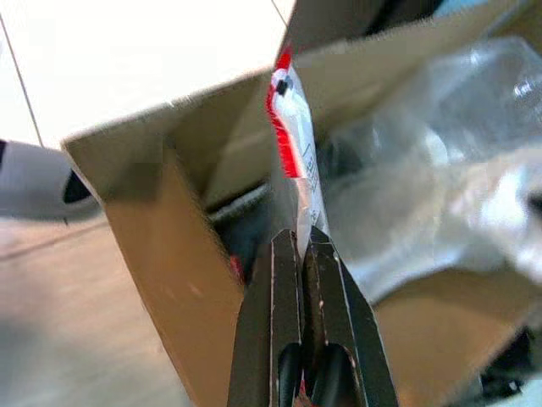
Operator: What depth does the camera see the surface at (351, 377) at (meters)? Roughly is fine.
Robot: Roughly 0.06 meters.
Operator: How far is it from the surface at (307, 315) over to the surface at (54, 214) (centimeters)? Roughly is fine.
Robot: I'd say 58 centimeters.
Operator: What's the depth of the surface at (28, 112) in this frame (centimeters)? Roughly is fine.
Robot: 66 centimeters or so.
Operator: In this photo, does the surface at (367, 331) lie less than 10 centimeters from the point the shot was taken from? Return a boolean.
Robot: True
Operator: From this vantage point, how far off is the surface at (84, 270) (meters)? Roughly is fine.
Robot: Estimated at 0.54 meters.
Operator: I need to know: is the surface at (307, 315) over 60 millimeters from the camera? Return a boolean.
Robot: True
